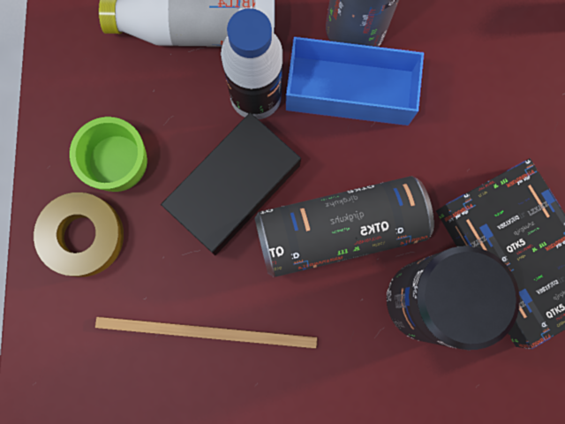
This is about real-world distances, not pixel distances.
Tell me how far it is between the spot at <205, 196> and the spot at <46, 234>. 5.2 inches.
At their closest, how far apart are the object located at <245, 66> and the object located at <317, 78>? 0.2 inches.
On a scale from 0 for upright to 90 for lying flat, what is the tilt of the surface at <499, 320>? 90 deg.
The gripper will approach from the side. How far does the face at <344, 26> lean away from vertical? 0 deg.
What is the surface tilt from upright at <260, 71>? 20 deg.
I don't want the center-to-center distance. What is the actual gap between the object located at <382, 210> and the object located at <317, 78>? 2.0 inches.
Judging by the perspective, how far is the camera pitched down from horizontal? 81 deg.
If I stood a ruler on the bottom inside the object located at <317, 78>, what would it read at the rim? 1.5 inches.
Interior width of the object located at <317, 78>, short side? 1.8 inches.
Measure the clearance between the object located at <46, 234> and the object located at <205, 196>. 1.5 inches.
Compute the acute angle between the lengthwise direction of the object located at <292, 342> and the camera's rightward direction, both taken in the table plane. 5 deg.
